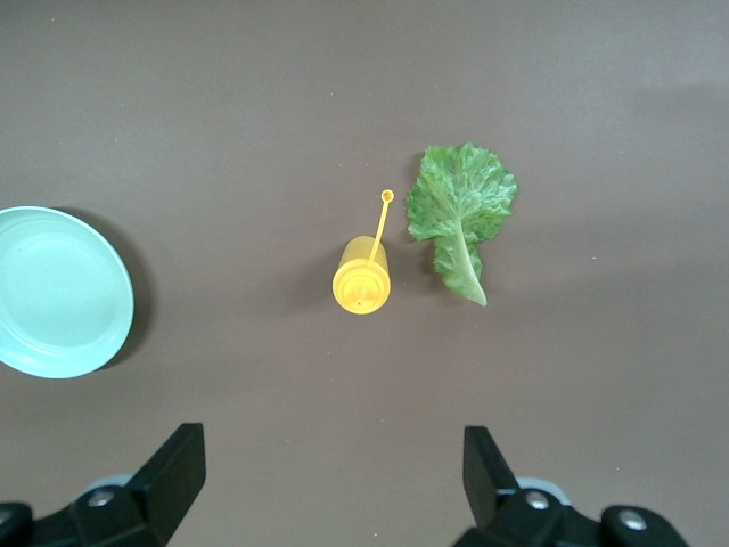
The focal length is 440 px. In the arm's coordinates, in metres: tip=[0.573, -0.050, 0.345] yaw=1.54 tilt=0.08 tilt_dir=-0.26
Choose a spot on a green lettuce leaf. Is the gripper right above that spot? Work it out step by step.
Green lettuce leaf: at (461, 194)
Spot straight below the gripper: (355, 304)
Error right in the image ≈ 0.108 m
Error up in the image ≈ 0.084 m
Image right, in the arm's axes = (cos(yaw), sin(yaw)) = (cos(1.54), sin(1.54)) = (0.031, 1.000)
Image up, in the arm's axes = (-sin(yaw), cos(yaw)) = (-1.000, 0.031)
Move = error right × image right + error up × image up = 0.108 × (0.031, 1.000) + 0.084 × (-1.000, 0.031) = (-0.081, 0.111) m
New position = tip + move = (0.573, -0.050) + (-0.081, 0.111) = (0.492, 0.061) m
Distance to move = √((-0.081)² + 0.111²) = 0.137 m
Lined up (within 0.02 m)? 0.137 ≥ 0.02, so no
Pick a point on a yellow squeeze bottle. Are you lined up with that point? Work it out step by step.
Yellow squeeze bottle: at (360, 285)
Spot straight below the gripper: (355, 304)
Error right in the image ≈ 0.004 m
Error up in the image ≈ 0.015 m
Image right, in the arm's axes = (cos(yaw), sin(yaw)) = (cos(1.54), sin(1.54)) = (0.031, 1.000)
Image up, in the arm's axes = (-sin(yaw), cos(yaw)) = (-1.000, 0.031)
Move = error right × image right + error up × image up = 0.004 × (0.031, 1.000) + 0.015 × (-1.000, 0.031) = (-0.015, 0.004) m
New position = tip + move = (0.573, -0.050) + (-0.015, 0.004) = (0.558, -0.046) m
Distance to move = √((-0.015)² + 0.004²) = 0.016 m
Lined up (within 0.02 m)? 0.016 < 0.02, so yes
